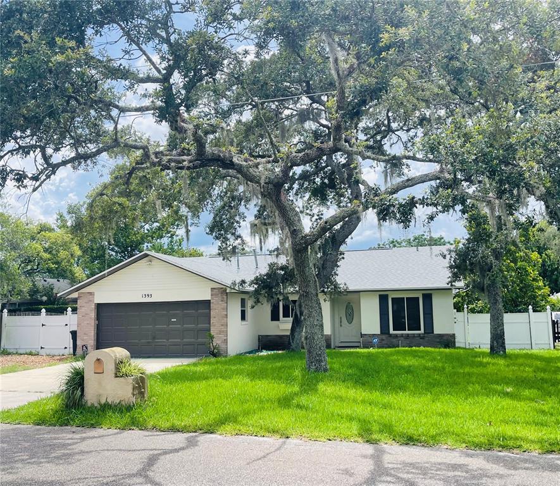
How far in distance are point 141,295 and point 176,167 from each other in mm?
8089

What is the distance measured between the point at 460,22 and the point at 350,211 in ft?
14.0

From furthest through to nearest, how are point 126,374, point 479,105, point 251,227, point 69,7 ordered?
1. point 251,227
2. point 479,105
3. point 69,7
4. point 126,374

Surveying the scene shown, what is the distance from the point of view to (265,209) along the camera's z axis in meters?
13.7

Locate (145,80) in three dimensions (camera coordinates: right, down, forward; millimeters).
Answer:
(-3162, -3808, 11734)

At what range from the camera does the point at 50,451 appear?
6.22 meters

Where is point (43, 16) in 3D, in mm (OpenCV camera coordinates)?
(-4621, -4417, 9766)

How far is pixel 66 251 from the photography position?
31.6m

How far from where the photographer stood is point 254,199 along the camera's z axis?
12.8 metres

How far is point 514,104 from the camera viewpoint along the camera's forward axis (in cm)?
1096

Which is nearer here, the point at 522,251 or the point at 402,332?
the point at 522,251

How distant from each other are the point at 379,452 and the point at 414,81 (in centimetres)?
822

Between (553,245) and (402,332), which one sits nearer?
(553,245)

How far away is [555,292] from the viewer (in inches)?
1145

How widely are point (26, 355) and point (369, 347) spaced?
42.9ft

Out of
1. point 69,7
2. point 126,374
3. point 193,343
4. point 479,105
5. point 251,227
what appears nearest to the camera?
point 126,374

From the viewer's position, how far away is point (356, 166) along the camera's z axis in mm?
11969

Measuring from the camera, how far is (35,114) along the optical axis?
1001cm

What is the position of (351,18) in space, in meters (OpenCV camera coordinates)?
(1.49, -4.68, 10.40)

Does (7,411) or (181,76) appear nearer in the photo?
(7,411)

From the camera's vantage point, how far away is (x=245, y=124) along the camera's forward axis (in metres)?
14.5

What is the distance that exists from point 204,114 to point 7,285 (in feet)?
48.7

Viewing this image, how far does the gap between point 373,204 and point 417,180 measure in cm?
155
